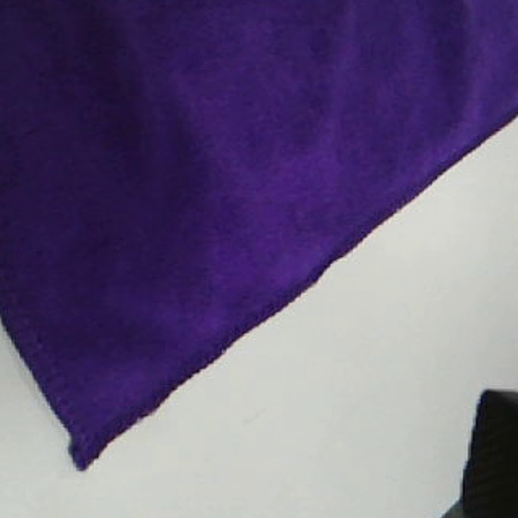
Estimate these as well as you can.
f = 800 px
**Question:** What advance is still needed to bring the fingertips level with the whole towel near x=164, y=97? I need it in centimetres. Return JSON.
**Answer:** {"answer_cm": 8}

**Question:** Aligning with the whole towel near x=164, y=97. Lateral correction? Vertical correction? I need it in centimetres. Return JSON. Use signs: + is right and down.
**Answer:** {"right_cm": 0, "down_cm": -4}

